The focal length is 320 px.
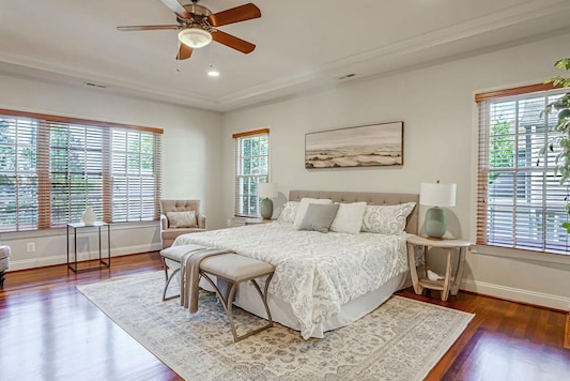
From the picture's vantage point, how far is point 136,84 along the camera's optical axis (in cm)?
483

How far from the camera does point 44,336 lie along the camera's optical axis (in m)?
2.50

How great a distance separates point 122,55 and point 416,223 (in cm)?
411

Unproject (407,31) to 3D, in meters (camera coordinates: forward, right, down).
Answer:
(3.37, 1.25, -1.62)

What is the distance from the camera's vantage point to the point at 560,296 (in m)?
3.24

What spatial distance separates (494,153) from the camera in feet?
11.9

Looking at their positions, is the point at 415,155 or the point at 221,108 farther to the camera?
the point at 221,108

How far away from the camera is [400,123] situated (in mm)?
4222

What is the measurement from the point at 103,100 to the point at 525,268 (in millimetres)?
6011

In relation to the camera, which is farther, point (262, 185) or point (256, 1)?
point (262, 185)

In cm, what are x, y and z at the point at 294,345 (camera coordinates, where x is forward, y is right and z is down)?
(246, 7, 116)

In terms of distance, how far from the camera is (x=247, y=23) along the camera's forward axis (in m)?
3.12

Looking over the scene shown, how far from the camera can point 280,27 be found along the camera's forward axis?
3228 millimetres

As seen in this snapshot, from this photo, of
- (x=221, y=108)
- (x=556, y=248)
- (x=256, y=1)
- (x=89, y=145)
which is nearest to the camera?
(x=256, y=1)

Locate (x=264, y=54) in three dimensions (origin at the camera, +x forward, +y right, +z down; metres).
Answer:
(3.90, -0.25, -1.65)

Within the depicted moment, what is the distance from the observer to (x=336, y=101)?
4.92 meters

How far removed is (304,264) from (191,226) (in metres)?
3.34

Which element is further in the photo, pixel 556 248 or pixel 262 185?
pixel 262 185

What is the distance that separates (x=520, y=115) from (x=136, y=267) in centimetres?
510

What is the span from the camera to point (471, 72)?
3.71 meters

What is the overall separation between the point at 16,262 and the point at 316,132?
15.4ft

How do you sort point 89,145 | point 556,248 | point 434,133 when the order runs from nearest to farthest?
1. point 556,248
2. point 434,133
3. point 89,145

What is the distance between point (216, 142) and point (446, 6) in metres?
4.74
